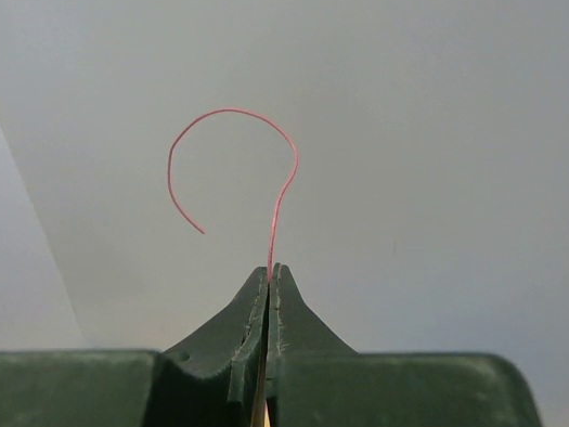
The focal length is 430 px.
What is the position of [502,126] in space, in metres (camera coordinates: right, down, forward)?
(0.237, -0.095, 0.462)

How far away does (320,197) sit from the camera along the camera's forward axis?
57.9 cm

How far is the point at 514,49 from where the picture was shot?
431 mm

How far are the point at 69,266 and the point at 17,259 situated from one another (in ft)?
0.319

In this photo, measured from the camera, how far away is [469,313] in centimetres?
56.6

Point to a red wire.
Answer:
[275, 211]

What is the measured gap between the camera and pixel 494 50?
1.434ft

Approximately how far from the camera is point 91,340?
2.946 feet

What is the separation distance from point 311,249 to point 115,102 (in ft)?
1.186

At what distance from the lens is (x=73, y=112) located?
0.671 meters

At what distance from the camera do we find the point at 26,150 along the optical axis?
74.3 cm

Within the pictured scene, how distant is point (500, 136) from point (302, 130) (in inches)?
9.02

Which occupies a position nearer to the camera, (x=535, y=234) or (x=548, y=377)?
(x=535, y=234)

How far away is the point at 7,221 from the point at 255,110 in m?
0.495

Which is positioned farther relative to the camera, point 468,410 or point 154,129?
point 154,129

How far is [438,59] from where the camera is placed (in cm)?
45.9

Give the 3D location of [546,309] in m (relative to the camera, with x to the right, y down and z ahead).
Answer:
(0.326, 0.119, 0.523)

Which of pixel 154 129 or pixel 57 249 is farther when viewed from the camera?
pixel 57 249
